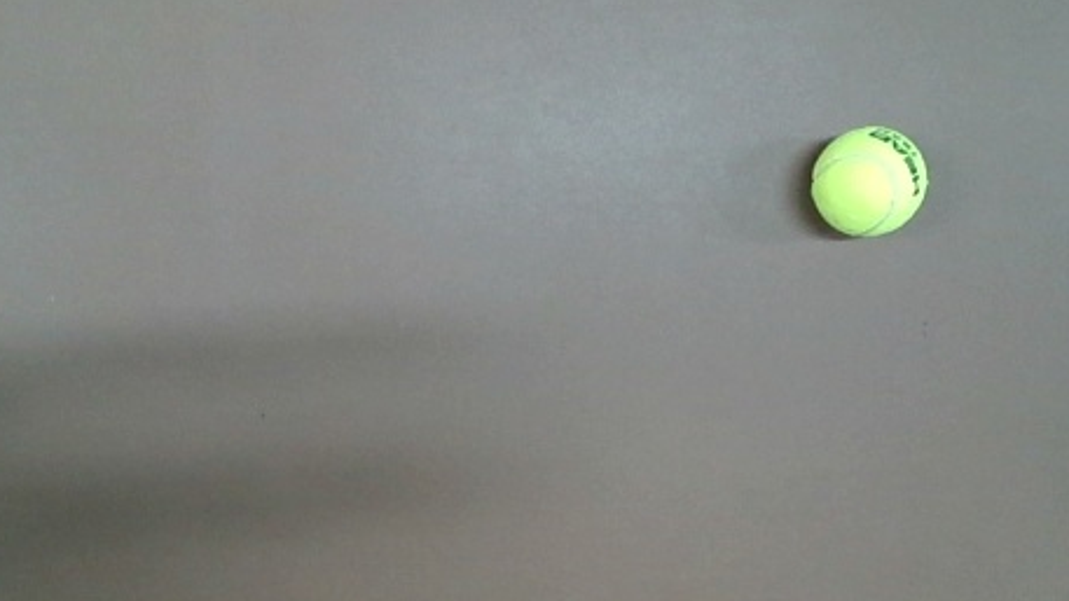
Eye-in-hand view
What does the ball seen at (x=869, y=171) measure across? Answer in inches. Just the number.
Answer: 2.6
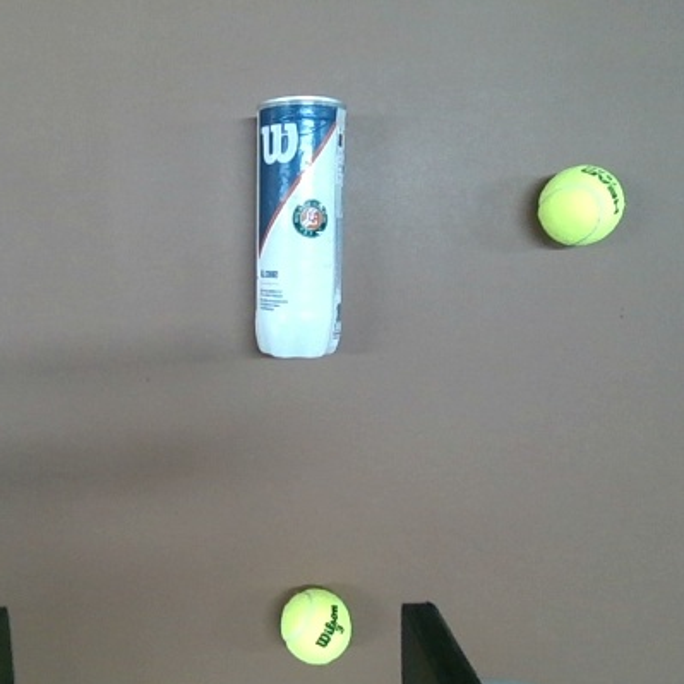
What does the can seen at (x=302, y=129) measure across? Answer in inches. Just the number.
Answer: 2.8
